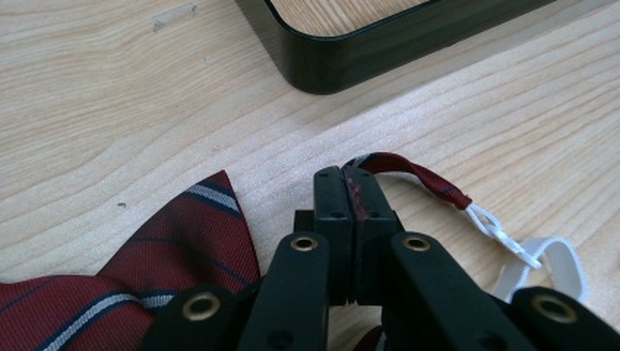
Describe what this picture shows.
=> A black gripper is closed around the narrow strap of a dark red striped tie with white plastic fittings, near the corner of a dark tray on a pale wood-grain surface.
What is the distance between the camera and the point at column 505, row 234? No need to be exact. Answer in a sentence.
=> I'd say 108 millimetres.
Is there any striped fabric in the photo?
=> Yes, there is.
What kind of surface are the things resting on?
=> They are resting on a light surface with a wood grain.
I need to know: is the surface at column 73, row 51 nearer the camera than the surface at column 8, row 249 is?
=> No.
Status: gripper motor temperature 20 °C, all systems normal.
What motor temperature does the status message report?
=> 20 °C
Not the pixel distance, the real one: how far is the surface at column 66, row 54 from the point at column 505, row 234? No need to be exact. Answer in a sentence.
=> They're about 190 millimetres apart.
